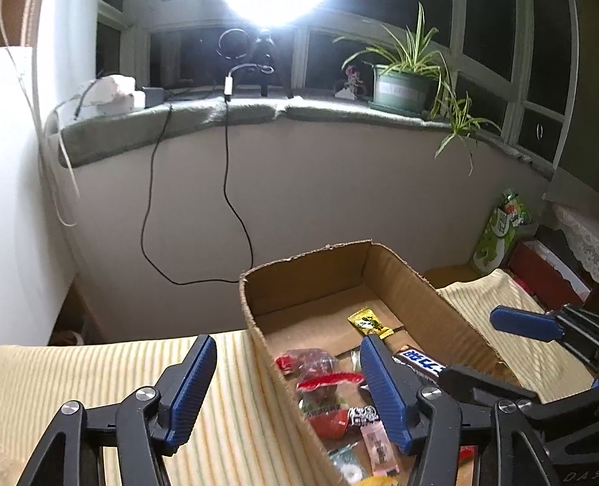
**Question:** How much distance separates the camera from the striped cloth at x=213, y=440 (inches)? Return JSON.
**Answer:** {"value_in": 6.7}

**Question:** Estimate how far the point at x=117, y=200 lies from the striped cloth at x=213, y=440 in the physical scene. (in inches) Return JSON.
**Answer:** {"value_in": 17.4}

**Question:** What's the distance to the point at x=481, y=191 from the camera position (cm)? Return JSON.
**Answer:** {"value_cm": 68.2}

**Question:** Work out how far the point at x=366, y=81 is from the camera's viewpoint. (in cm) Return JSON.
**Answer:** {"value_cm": 105.7}

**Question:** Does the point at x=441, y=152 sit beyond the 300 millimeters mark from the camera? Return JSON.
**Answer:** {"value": true}

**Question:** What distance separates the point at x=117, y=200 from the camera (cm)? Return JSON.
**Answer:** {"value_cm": 42.6}

